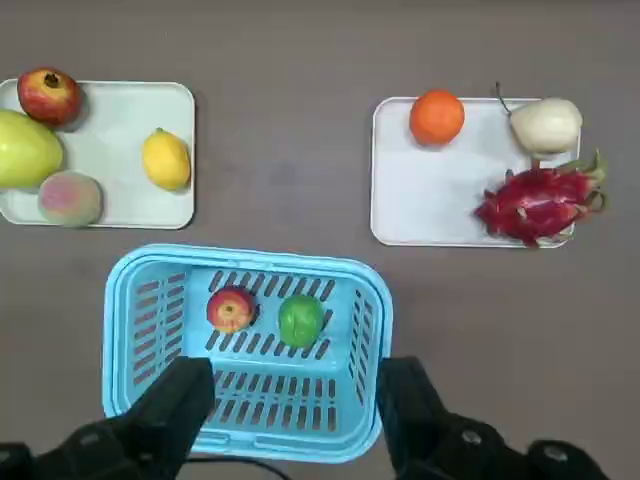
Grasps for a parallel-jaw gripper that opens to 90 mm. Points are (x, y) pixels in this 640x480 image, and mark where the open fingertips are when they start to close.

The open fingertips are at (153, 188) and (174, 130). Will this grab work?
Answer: Yes

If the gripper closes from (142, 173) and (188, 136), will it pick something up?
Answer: Yes

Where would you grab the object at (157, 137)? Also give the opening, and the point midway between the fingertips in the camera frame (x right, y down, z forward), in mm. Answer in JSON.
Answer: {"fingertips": [[166, 191], [172, 130]], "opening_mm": 90, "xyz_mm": [-224, -121, 563]}

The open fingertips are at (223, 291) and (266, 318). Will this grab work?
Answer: No

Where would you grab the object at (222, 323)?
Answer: [[229, 276], [238, 334]]

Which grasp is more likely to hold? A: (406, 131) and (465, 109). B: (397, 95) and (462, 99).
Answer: A

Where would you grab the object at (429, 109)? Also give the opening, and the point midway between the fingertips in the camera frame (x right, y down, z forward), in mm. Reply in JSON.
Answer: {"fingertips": [[413, 96], [456, 144]], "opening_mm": 90, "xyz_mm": [156, -173, 538]}

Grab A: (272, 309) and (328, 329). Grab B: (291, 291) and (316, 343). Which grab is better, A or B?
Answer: B

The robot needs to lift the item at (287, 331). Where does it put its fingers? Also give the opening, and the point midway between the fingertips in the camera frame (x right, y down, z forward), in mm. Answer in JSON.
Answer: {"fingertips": [[282, 295], [317, 343]], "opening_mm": 87, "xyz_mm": [-33, 109, 561]}

